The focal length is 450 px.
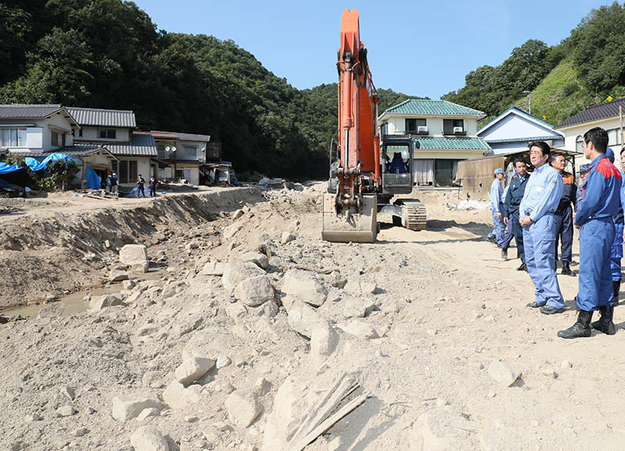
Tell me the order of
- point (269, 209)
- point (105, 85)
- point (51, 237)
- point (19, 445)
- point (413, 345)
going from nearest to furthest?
point (19, 445), point (413, 345), point (51, 237), point (269, 209), point (105, 85)

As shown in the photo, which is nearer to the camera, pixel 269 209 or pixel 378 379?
pixel 378 379

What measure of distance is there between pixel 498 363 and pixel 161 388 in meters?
2.73

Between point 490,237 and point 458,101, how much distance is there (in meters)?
49.9

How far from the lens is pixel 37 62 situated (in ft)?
114

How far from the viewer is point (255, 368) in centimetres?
383

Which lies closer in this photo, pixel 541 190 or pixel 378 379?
pixel 378 379

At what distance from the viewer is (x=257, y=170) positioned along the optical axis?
188 feet

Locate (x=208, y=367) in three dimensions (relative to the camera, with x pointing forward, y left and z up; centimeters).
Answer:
(383, 88, -121)

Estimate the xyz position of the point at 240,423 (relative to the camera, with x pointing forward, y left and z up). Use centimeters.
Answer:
(322, 52, -141)

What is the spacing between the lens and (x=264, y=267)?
19.7 ft

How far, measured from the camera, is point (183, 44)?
5094cm

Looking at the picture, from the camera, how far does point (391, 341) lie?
4047 millimetres

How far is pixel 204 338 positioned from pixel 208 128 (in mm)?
48522

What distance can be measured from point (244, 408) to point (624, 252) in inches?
355

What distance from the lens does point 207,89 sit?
51.0 m

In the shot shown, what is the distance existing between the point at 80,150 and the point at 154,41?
100 ft

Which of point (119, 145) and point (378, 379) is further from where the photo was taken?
point (119, 145)

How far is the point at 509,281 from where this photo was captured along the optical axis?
646 cm

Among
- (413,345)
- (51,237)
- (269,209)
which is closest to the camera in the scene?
(413,345)

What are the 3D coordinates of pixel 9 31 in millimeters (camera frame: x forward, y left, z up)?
(35312, 23716, 15178)

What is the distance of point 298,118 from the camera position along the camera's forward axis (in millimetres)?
75625

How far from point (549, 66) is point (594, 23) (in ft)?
42.2
